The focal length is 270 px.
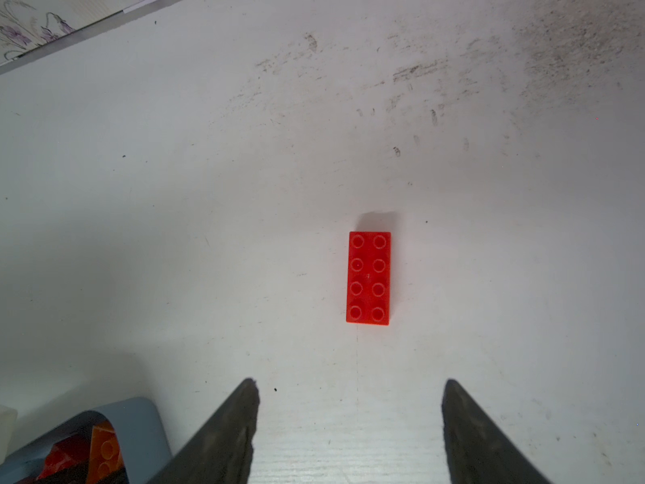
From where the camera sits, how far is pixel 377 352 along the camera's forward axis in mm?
210

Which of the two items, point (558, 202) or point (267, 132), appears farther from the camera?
point (267, 132)

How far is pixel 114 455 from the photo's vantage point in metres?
0.243

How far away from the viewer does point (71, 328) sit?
0.969ft

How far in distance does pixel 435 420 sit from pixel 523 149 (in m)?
0.203

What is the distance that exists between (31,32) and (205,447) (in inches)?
21.10

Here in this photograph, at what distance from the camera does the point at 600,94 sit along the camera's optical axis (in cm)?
18.7

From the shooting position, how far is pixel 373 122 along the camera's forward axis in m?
0.233

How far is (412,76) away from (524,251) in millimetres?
162

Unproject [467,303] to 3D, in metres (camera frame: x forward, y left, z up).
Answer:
(0.196, -0.110, -0.043)

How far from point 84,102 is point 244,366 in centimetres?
33.3

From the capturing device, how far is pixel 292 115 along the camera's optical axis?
25.5 centimetres

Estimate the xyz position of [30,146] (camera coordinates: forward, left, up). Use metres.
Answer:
(0.344, 0.338, 0.104)

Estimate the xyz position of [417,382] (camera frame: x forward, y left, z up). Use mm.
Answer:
(200, -73, -99)

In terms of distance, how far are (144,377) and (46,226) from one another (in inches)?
7.76

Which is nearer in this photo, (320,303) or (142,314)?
(320,303)

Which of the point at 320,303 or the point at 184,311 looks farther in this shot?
the point at 184,311

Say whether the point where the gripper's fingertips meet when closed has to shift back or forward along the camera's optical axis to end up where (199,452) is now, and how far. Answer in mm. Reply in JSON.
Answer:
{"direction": "back", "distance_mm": 25}

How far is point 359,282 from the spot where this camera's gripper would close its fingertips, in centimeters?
11.0

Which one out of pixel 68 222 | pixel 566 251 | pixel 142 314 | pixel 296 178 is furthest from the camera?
pixel 68 222

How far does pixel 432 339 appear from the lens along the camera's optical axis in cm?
20.0

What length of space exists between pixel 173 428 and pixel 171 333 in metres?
0.076

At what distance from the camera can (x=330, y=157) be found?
9.45 inches

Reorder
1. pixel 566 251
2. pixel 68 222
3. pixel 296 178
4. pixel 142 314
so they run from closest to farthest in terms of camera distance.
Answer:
pixel 566 251 < pixel 296 178 < pixel 142 314 < pixel 68 222

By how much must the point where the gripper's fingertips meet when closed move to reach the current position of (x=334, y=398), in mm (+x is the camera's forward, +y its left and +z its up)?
(120, -2, -66)

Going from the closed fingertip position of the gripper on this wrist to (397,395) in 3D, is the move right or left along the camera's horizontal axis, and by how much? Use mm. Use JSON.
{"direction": "right", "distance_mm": 49}

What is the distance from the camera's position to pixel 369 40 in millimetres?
243
